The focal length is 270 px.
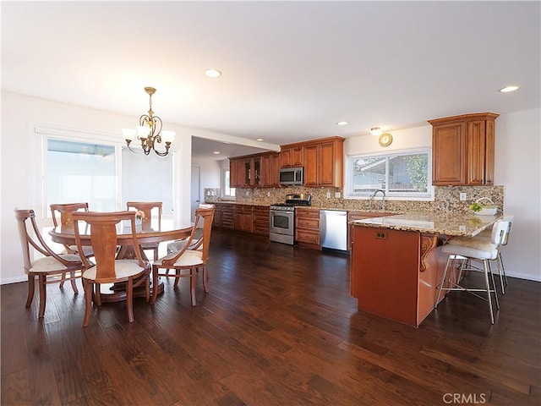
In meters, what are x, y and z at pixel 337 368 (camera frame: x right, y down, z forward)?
(0.44, 1.09, 1.76)

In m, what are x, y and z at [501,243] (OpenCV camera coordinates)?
(2.21, 0.38, 2.55)

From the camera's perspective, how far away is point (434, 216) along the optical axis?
3.46m

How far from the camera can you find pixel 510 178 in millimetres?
3783

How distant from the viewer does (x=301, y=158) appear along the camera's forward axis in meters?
6.09

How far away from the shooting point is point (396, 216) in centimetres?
323

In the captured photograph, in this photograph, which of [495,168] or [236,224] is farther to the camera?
[236,224]

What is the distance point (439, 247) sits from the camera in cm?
267

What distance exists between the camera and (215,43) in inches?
80.6

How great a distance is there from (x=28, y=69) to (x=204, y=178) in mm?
6704

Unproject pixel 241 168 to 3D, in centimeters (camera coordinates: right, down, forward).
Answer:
(-86, -101, 791)

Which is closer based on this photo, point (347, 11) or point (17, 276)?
point (347, 11)

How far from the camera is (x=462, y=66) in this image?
2.39 metres

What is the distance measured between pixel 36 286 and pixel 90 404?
239 cm

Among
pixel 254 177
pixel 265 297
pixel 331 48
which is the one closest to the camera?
pixel 331 48

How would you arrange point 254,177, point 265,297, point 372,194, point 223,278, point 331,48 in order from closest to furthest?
point 331,48
point 265,297
point 223,278
point 372,194
point 254,177

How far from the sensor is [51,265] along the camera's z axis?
2488 millimetres

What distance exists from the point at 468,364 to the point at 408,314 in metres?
0.57

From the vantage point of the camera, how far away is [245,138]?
5.71m

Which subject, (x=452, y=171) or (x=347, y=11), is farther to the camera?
(x=452, y=171)

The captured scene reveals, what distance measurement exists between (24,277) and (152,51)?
327 cm

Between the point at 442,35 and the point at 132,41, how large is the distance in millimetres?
2281

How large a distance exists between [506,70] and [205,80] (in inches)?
113
